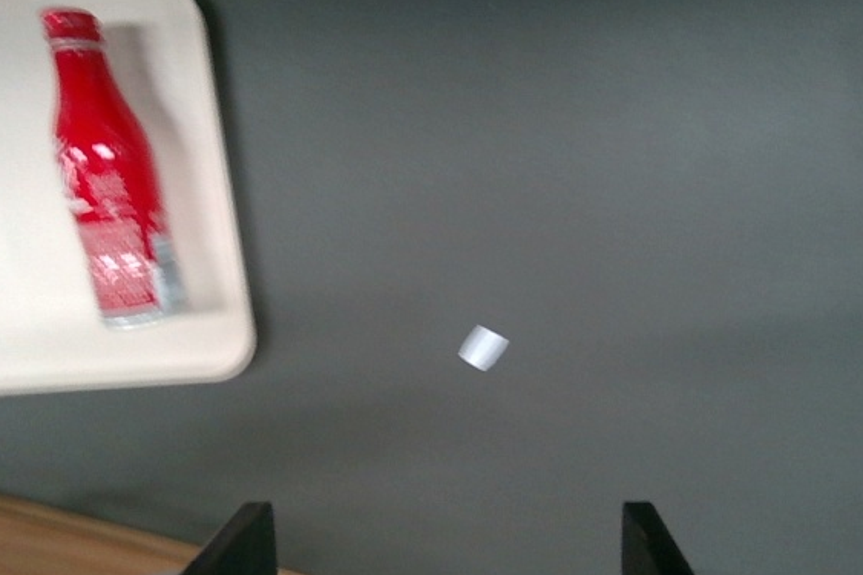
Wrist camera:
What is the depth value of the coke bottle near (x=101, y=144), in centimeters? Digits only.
34.8
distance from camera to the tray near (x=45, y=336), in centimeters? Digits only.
41.6
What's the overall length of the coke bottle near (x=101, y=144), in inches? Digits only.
7.4
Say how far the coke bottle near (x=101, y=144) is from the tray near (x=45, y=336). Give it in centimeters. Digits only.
16.0
